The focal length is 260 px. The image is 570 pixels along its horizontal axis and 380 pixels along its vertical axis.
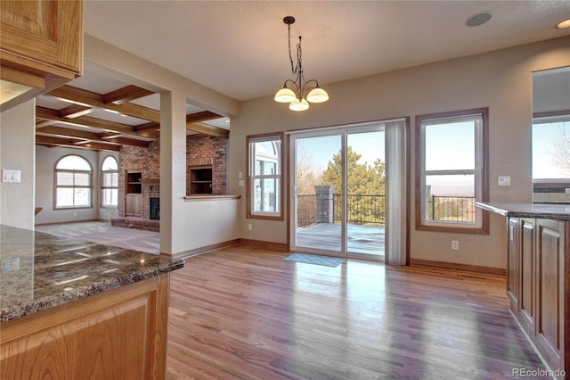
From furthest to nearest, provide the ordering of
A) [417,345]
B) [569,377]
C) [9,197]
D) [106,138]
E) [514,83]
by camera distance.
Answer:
1. [106,138]
2. [514,83]
3. [9,197]
4. [417,345]
5. [569,377]

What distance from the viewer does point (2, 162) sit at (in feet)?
8.09

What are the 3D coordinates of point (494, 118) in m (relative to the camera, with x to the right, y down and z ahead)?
(2.67, -0.91, 3.33)

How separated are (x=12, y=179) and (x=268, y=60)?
3.10 m

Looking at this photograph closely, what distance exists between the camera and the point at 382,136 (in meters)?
4.08

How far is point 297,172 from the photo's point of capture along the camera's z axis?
474cm

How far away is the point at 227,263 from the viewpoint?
152 inches

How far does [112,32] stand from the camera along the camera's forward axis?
292 cm

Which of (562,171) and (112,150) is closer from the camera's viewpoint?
(562,171)

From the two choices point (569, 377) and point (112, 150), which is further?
point (112, 150)

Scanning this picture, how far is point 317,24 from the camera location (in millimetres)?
2785

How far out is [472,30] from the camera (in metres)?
2.92

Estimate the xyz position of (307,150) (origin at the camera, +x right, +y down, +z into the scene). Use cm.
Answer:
(41, -71, 468)

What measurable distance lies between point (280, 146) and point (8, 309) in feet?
14.6

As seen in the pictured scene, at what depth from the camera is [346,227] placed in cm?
426

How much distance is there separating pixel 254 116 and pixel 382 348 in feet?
14.2

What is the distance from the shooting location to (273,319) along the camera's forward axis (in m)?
2.20

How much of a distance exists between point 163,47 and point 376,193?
3615 mm

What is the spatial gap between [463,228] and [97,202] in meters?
11.2

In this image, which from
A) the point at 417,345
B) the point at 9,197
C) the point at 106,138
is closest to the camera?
the point at 417,345

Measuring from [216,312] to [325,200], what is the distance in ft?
9.45

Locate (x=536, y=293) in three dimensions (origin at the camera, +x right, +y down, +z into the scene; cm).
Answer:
(166, 68, 173)

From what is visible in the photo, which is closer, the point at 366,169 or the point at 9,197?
the point at 9,197
